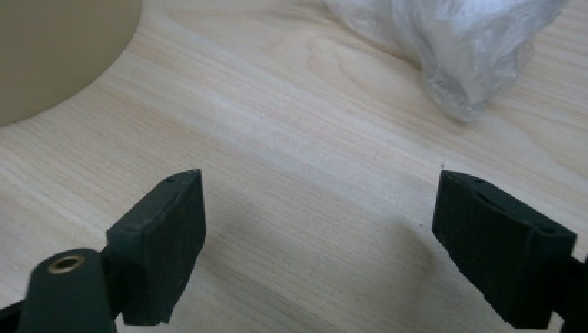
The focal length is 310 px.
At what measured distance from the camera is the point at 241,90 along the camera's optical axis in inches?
5.52

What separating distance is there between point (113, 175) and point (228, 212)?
49 millimetres

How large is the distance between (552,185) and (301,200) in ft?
0.323

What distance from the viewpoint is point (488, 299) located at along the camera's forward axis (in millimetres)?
72

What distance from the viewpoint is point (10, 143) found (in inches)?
4.98

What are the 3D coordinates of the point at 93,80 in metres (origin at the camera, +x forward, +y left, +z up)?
(0.142, 0.093, 0.040)

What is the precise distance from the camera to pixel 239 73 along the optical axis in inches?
5.70

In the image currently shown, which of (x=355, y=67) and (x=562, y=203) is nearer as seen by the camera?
(x=562, y=203)

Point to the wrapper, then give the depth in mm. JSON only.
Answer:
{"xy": [462, 37], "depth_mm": 111}

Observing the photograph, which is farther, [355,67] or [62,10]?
[355,67]

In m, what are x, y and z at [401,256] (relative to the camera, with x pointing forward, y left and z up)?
(0.108, -0.037, -0.031)

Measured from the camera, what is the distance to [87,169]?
12.2 cm

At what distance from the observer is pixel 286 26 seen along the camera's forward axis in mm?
160

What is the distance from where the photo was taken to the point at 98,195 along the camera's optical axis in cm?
11.7

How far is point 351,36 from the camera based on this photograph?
0.157 metres

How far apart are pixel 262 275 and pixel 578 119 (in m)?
0.149

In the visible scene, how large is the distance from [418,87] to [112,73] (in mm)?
142

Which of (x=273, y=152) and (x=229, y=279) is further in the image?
(x=273, y=152)
